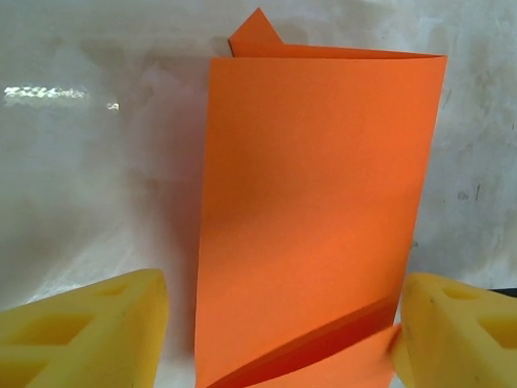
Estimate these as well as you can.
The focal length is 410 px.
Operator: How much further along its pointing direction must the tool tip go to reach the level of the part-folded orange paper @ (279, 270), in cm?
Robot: ~1.9 cm
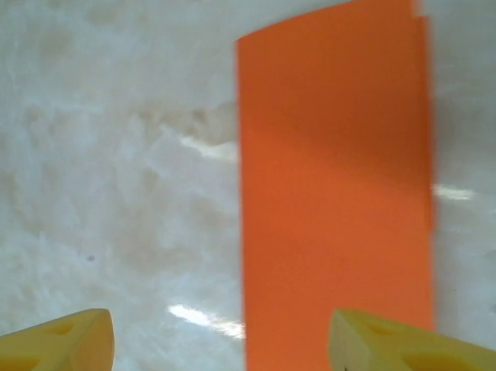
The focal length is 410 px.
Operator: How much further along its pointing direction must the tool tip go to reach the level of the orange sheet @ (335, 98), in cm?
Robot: ~13.3 cm
